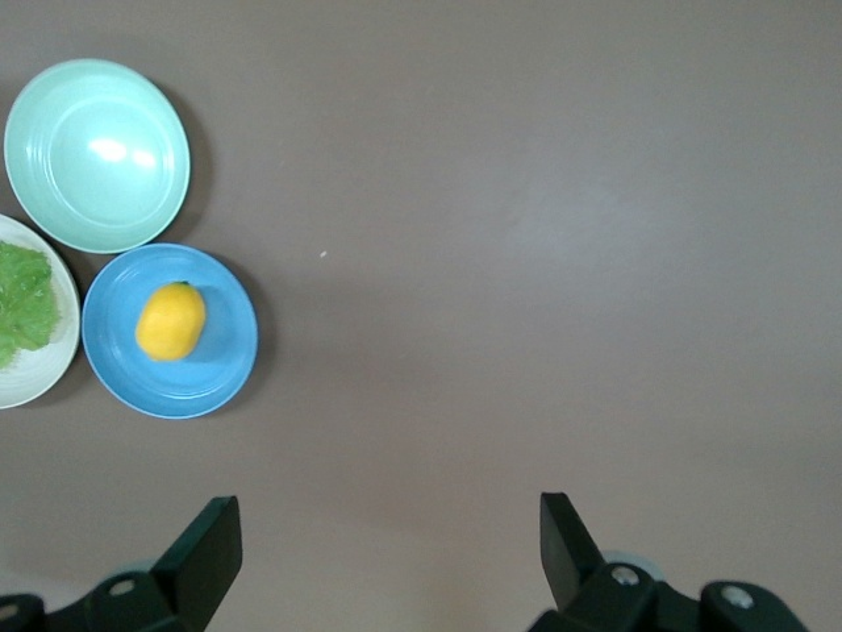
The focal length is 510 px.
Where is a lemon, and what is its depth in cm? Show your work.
Pixel: (171, 323)
Edge pixels: (155, 360), (187, 285)
Span in pixels = sqrt((187 - 155)**2 + (360 - 285)**2) = 82 px
Actual span ~ 8.6 cm
Distance = focal length * actual span / span in pixels = 510 * 8.6 / 82 = 53.5 cm
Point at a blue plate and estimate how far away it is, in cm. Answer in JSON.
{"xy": [229, 357], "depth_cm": 58.2}
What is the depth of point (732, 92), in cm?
53.1
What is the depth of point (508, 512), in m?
0.61
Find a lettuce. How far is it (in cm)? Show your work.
Pixel: (25, 303)
Edge pixels: (30, 249), (30, 349)
Span in pixels = 349 - 249 = 100 px
Actual span ~ 11.4 cm
Distance = focal length * actual span / span in pixels = 510 * 11.4 / 100 = 58.1 cm
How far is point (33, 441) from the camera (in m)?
0.61
